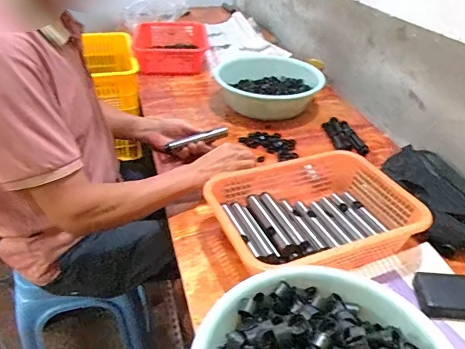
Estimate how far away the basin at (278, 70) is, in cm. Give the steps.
Edges: (213, 76), (325, 82)
True size ≈ 33.6 cm
Apparent size = sqrt((325 - 213)^2 + (82 - 76)^2) = 112 px
Focal length ≈ 410 px
Depth = focal length * true size / apparent size = 410 * 33.6 / 112 = 123.0 cm
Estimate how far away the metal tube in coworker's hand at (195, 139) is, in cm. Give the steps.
Edges: (164, 148), (228, 131)
True size ≈ 15.4 cm
Apparent size = sqrt((228 - 164)^2 + (148 - 131)^2) = 66 px
Depth = focal length * true size / apparent size = 410 * 15.4 / 66 = 95.7 cm
